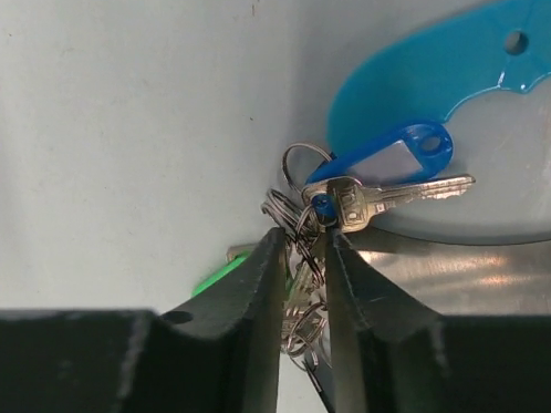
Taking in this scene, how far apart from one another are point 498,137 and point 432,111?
23 mm

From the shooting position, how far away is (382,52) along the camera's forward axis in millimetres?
126

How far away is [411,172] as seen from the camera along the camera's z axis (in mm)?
132

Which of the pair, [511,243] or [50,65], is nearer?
[511,243]

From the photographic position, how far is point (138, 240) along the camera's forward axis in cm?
19.0

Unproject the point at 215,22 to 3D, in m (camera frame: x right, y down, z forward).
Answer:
(-0.020, -0.060, 0.141)

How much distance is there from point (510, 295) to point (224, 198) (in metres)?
0.109

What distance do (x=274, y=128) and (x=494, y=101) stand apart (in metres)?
0.071

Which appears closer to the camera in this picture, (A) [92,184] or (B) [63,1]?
(B) [63,1]

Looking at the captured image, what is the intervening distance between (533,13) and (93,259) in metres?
0.194

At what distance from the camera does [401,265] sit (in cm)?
15.5

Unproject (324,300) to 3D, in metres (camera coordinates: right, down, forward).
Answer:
(0.019, 0.036, 0.165)

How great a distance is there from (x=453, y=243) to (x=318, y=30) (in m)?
0.084

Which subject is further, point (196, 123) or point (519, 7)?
point (196, 123)

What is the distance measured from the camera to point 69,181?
0.618ft

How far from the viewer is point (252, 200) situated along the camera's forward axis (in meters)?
0.164

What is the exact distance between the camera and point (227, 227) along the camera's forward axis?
172 mm

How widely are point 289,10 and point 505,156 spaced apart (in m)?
0.081

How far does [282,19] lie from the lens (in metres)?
0.134

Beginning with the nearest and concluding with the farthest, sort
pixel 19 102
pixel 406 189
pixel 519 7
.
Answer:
pixel 519 7 → pixel 406 189 → pixel 19 102

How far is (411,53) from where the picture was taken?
0.123 m

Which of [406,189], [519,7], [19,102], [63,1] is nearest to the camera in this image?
[519,7]

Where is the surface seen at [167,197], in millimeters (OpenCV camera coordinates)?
(-43, -4, 176)
